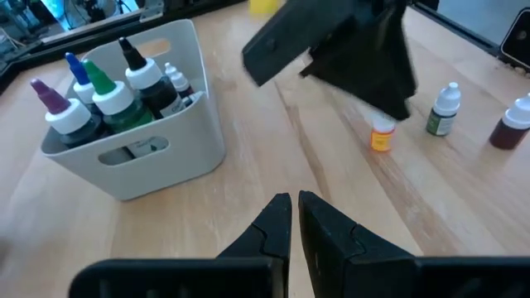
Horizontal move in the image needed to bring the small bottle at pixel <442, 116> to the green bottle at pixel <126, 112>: left.
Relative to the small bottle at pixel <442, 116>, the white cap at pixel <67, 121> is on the left in the image.
